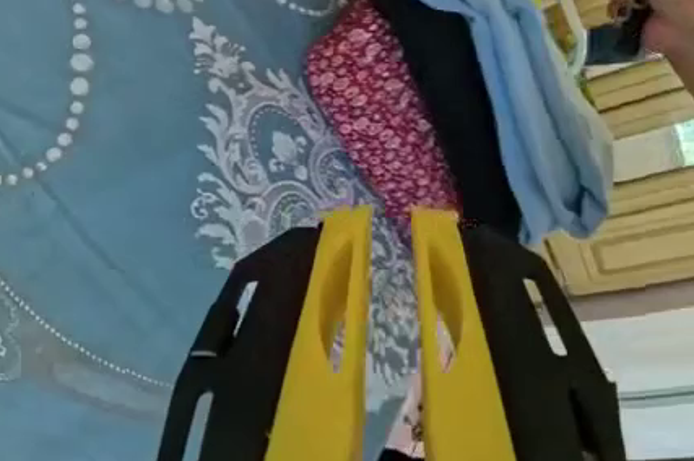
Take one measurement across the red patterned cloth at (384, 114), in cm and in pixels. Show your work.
Real span ≈ 10.2 cm
Endpoints: (337, 134), (420, 100)
Apparent span = sqrt((420 - 337)^2 + (134 - 100)^2) = 90 px
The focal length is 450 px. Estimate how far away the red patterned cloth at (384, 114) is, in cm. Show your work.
Distance from the camera = focal length * real span / apparent span = 450 * 10.2 / 90 = 51.0 cm
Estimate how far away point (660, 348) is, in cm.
172.3
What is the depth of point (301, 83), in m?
0.519
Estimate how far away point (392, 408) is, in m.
0.535
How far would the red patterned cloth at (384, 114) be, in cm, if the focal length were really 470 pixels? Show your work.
Distance from the camera = focal length * real span / apparent span = 470 * 10.2 / 90 = 53.3 cm
